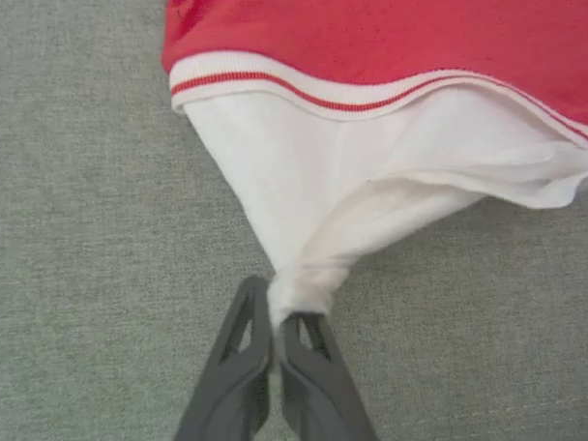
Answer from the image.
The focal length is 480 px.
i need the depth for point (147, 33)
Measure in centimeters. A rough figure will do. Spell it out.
twenty centimetres

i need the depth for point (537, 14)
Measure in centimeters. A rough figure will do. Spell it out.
twenty-three centimetres

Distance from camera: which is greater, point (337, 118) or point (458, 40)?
point (458, 40)

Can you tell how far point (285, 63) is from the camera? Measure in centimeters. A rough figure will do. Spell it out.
nineteen centimetres

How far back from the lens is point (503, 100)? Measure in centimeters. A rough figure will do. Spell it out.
nineteen centimetres

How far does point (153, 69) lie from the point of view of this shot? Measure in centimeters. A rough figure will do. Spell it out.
nineteen centimetres

